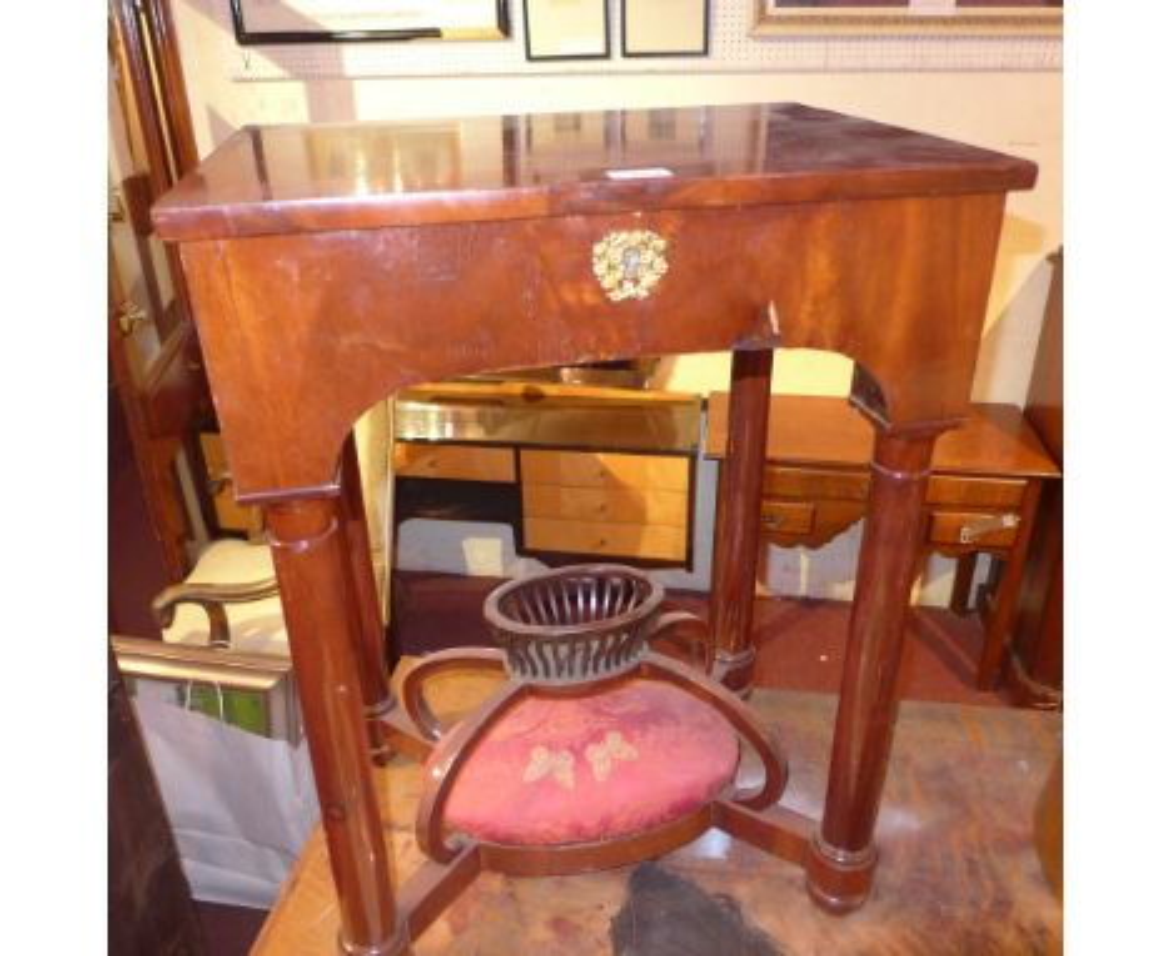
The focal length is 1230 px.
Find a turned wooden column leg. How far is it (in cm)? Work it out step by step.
Pixel: (871, 674)
Edge pixels: (836, 909), (907, 439)
Span in the image = sqrt((907 - 836)**2 + (909 - 439)**2) = 475 px
Physical span ~ 41.6 cm
Distance from the camera = focal length * physical span / span in the image = 1230 * 41.6 / 475 = 107.7 cm
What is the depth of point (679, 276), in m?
0.890
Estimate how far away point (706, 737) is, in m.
1.195
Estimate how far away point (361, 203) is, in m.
0.829
